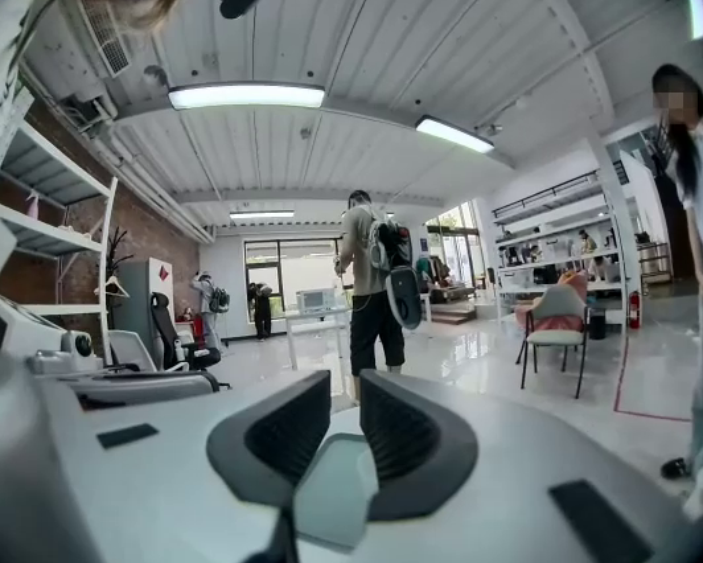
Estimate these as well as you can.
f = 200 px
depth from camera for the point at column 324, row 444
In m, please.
0.36 metres

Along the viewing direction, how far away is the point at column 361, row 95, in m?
1.58 metres

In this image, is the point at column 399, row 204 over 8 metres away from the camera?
nope

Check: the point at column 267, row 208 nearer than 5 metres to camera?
yep

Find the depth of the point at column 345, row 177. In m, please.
3.20 metres

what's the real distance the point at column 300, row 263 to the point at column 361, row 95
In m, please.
3.80 metres

